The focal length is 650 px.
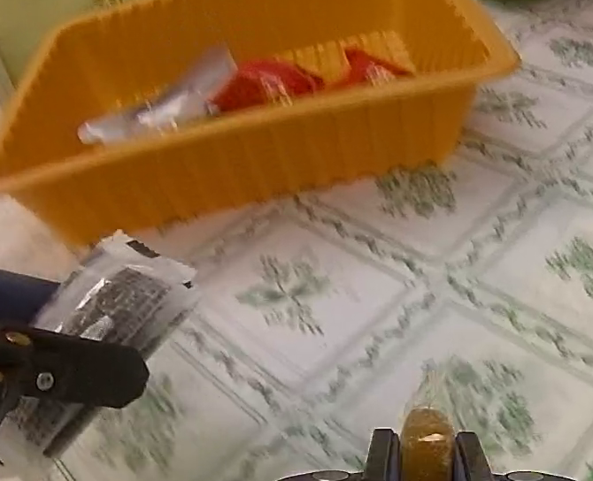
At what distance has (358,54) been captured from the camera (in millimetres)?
380

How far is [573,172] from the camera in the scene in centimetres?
31.0

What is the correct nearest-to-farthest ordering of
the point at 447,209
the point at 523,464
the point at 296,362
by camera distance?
the point at 523,464, the point at 296,362, the point at 447,209

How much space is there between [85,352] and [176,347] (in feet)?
0.362

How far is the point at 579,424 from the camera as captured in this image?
8.37 inches

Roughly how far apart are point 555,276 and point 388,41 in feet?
0.781

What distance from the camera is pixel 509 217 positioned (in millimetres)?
298

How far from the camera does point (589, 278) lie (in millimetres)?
260

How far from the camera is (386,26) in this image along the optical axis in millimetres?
449

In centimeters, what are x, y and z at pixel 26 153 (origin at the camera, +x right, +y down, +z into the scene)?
(-15.4, -5.0, 35.2)

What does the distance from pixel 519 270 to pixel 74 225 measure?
223 millimetres

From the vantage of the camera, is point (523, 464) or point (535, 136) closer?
point (523, 464)

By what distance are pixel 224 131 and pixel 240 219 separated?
0.066m

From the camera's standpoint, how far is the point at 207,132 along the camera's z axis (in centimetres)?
28.4

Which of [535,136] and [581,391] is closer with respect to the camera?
[581,391]

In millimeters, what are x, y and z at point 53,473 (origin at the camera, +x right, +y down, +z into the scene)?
(-103, 92, 247)

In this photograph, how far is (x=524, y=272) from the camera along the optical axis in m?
0.271
